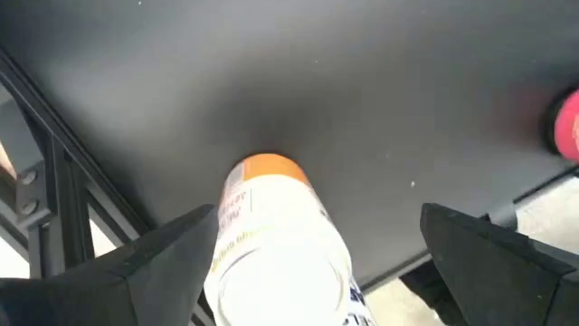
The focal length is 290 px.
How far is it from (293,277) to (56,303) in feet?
0.304

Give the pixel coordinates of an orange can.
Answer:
(280,244)

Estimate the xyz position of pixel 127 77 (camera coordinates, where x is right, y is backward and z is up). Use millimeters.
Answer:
(-115, -203, 62)

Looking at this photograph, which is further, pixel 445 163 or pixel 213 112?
pixel 445 163

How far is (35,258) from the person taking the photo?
0.142 metres

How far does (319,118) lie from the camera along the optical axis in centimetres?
22.8

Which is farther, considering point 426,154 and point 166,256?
point 426,154

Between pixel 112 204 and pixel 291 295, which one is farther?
pixel 112 204

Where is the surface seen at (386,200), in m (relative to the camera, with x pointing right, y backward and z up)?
(0.084, -0.260, -0.030)

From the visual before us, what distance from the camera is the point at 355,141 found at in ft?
0.779

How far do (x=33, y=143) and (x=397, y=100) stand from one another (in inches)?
9.57

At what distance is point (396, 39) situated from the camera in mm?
213

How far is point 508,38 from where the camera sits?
0.220 meters

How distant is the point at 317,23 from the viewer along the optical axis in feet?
0.668

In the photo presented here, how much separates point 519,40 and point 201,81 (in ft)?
0.794

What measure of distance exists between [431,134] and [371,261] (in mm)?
130

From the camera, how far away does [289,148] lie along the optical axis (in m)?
0.234

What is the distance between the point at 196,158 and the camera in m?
0.229
